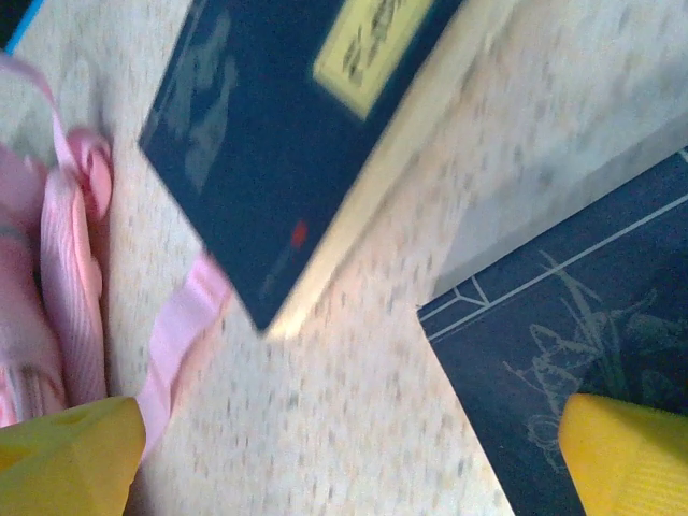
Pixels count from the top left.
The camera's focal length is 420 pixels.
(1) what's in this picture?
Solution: A close view of a speckled light surface with two dark blue, book-like items, one with a yellow label, some pink fabric and straps on the left, and yellow gripper tips at the bottom corners.
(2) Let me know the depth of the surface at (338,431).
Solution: Somewhere near 0.144 m.
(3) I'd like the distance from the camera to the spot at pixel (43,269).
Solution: 0.233 m.
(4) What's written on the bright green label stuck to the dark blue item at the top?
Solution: The label on that item is yellow, not green, and its dark writing is too blurry to read reliably.
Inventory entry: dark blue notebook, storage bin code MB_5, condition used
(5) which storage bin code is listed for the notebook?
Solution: MB_5
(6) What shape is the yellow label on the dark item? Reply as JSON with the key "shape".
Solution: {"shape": "rectangle"}
